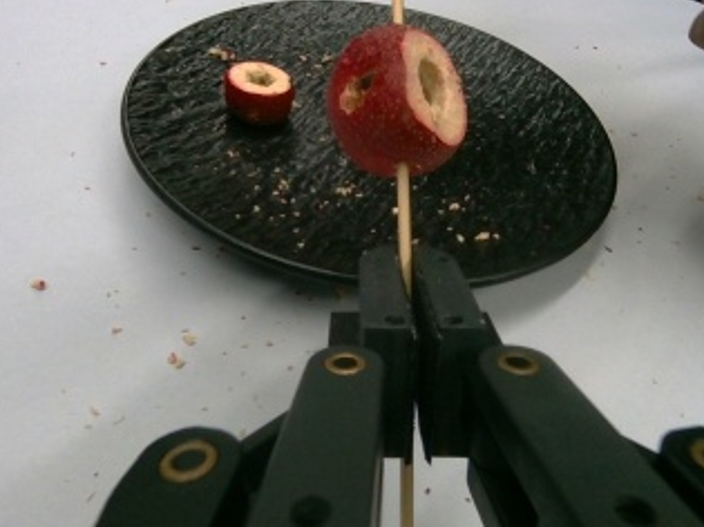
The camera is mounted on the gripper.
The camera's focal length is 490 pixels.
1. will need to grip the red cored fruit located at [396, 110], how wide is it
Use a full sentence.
The red cored fruit located at [396, 110] measures 25 millimeters across.
